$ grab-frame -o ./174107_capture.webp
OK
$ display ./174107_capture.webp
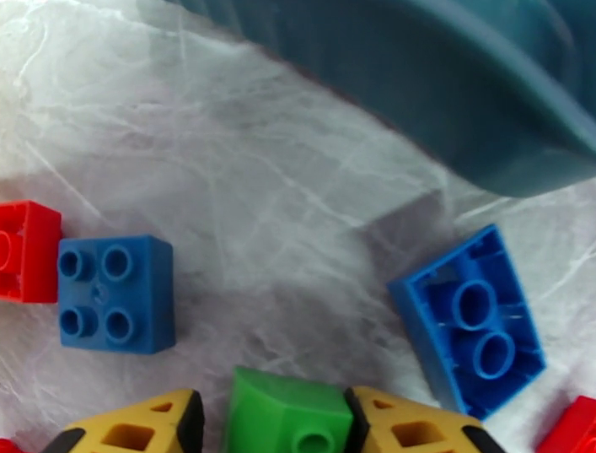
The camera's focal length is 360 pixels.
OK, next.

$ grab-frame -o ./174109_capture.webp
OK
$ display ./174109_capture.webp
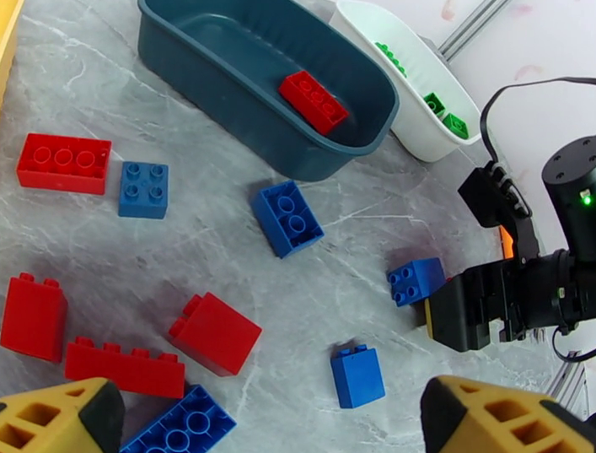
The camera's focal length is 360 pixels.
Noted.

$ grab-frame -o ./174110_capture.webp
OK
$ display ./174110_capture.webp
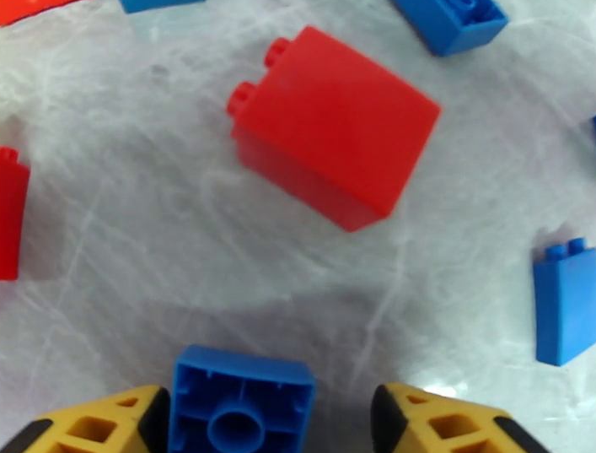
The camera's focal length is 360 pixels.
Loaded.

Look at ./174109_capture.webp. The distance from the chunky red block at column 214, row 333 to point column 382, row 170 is 249 millimetres.
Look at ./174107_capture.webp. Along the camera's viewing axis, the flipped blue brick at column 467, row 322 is 84 millimetres out.
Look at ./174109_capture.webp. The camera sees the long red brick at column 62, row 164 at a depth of 183 millimetres.
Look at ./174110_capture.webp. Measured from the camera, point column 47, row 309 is 88 millimetres away.
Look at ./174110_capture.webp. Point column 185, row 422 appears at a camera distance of 72 millimetres.
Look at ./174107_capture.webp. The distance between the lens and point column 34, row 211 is 86 millimetres.
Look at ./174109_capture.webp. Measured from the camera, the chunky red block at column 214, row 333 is 182 millimetres away.
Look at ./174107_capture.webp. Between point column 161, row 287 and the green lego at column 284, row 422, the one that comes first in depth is the green lego at column 284, row 422.
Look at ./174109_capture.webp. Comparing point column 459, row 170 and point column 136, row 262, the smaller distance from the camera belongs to point column 136, row 262.
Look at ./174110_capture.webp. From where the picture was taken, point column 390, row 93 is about 75 millimetres away.
